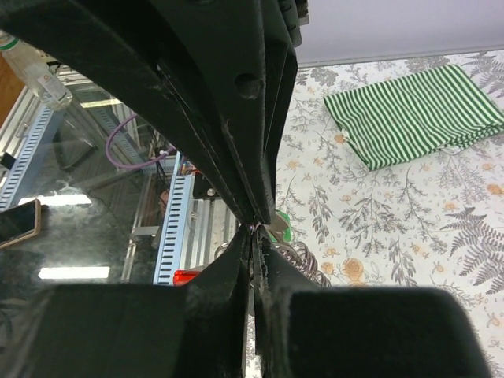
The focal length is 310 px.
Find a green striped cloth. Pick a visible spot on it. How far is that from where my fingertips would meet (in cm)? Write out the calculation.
Where the fingertips would meet: pixel (253, 231), depth ≈ 14.9 cm
Green striped cloth: pixel (417, 114), depth ≈ 57.9 cm
Forward = object depth − fingertip depth = 57.9 − 14.9 = 43.0 cm
Right of the fingertips ≈ 30.9 cm
Down from the fingertips ≈ -16.6 cm
Straight-line distance = √(forward² + right² + down²) = √(43.0² + 30.9² + (-16.6)²) = 55.5 cm
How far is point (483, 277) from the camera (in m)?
0.43
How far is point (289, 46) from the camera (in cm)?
12.5
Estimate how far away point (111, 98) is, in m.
0.74
